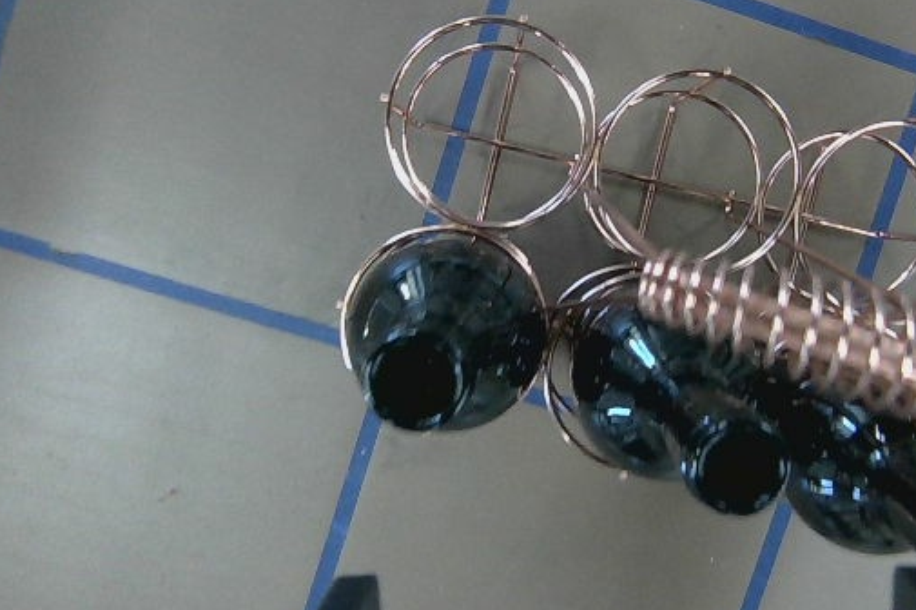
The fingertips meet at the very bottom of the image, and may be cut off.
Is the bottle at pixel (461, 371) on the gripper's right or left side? left
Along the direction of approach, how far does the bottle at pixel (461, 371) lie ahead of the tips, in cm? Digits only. 6.3
